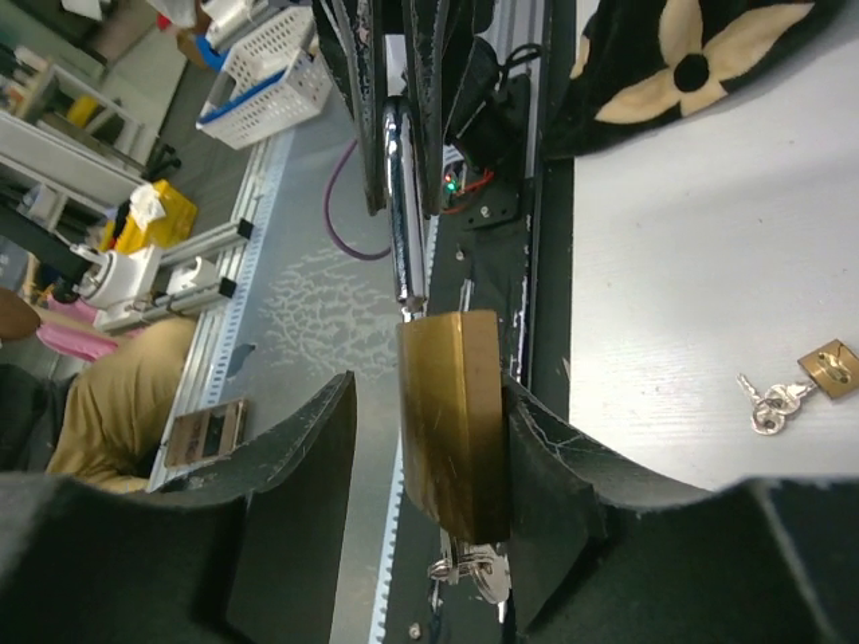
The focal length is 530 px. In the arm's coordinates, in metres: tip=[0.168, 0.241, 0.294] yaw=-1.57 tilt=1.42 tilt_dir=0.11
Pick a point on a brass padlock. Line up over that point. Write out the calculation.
Brass padlock: pixel (454, 436)
Going straight down, the gripper lands at: (422, 382)
Error right in the image ≈ 0.020 m
Error up in the image ≈ -0.022 m
Image right, in the arm's axes = (cos(yaw), sin(yaw)) = (cos(-1.57), sin(-1.57)) = (0.001, -1.000)
Image up, in the arm's axes = (-sin(yaw), cos(yaw)) = (1.000, 0.001)
Move = error right * image right + error up * image up = 0.020 * (0.001, -1.000) + (-0.022) * (1.000, 0.001) = (-0.022, -0.020) m
Goal = tip + move = (0.168, 0.241) + (-0.022, -0.020) = (0.146, 0.221) m
Distance to move = sqrt((-0.022)^2 + (-0.020)^2) = 0.030 m
Lined up before the move (within 0.02 m)? 0.030 >= 0.02, so no
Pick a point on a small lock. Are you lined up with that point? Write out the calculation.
Small lock: pixel (830, 365)
Going straight down, the gripper lands at: (422, 382)
Error right in the image ≈ 0.116 m
Error up in the image ≈ 0.074 m
Image right, in the arm's axes = (cos(yaw), sin(yaw)) = (cos(-1.57), sin(-1.57)) = (0.001, -1.000)
Image up, in the arm's axes = (-sin(yaw), cos(yaw)) = (1.000, 0.001)
Move = error right * image right + error up * image up = 0.116 * (0.001, -1.000) + 0.074 * (1.000, 0.001) = (0.074, -0.116) m
Goal = tip + move = (0.168, 0.241) + (0.074, -0.116) = (0.242, 0.125) m
Distance to move = sqrt(0.074^2 + (-0.116)^2) = 0.138 m
Lined up (within 0.02 m)? 0.138 >= 0.02, so no
